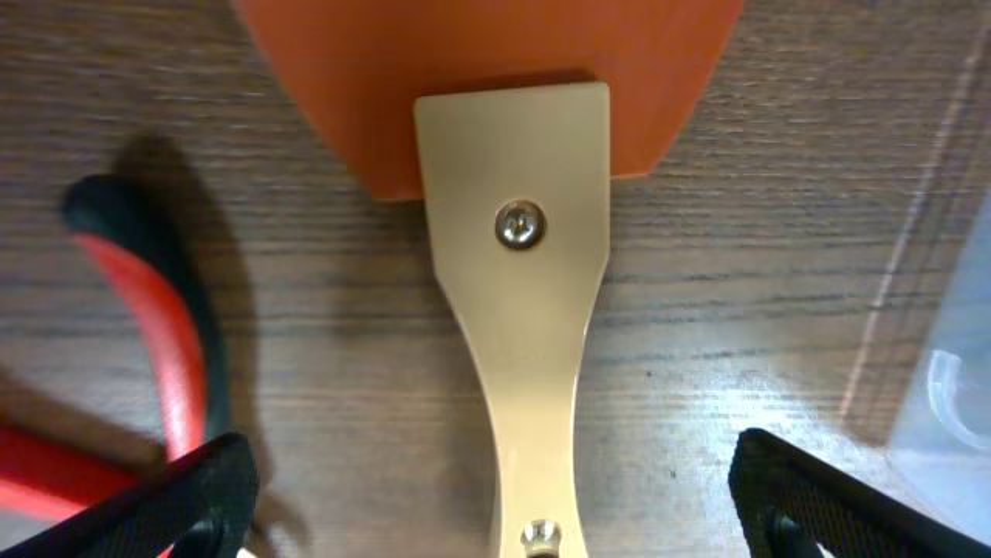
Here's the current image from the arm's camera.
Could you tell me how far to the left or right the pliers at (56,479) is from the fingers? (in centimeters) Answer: 9.8 to the left
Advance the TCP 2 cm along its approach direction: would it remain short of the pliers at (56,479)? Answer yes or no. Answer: no
